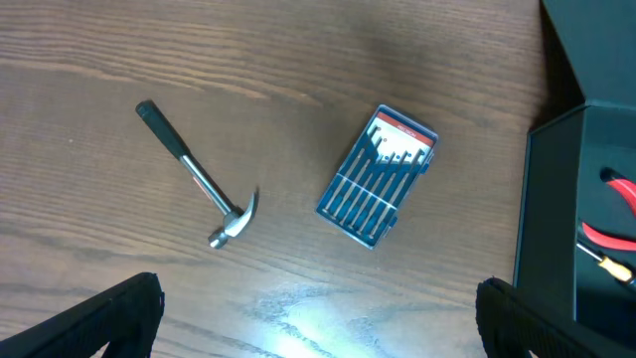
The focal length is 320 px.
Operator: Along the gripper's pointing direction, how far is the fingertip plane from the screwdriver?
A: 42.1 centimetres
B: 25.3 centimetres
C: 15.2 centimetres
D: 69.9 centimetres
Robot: C
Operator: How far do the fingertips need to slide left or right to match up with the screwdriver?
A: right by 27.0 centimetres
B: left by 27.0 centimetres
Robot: A
